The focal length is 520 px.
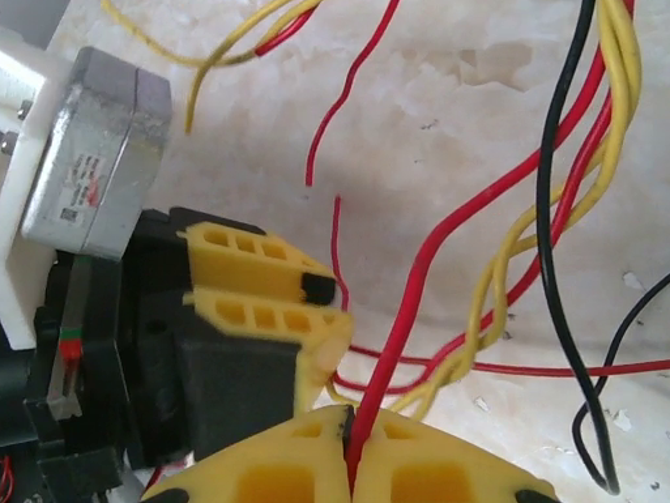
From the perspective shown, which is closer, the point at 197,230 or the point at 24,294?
the point at 24,294

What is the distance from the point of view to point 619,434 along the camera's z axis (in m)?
0.19

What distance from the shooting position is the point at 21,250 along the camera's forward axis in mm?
134

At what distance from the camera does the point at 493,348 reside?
0.23 meters

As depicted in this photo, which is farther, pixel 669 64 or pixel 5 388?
pixel 669 64

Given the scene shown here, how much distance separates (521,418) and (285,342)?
115 mm

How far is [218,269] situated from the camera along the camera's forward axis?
19.3cm

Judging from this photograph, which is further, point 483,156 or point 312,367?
point 483,156

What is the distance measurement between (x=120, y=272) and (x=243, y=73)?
0.819ft

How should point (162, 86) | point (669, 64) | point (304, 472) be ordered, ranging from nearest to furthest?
1. point (304, 472)
2. point (162, 86)
3. point (669, 64)

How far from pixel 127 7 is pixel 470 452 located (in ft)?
1.76

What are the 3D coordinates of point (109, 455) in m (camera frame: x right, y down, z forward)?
(-0.060, 0.054, 0.138)

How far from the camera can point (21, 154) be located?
0.383 feet

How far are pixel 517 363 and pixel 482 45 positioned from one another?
0.538 feet

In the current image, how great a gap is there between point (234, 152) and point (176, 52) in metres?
0.13

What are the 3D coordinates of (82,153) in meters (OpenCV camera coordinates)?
(-0.058, -0.023, 0.119)

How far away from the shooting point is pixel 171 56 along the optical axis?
0.42 meters

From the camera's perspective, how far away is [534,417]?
21.0cm

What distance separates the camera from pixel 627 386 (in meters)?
0.20

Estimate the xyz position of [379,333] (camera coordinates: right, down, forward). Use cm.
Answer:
(2.2, 4.1, 25.9)

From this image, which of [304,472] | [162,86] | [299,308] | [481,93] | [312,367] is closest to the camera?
[304,472]

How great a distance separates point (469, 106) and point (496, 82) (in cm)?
1.8

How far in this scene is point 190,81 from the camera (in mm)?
401
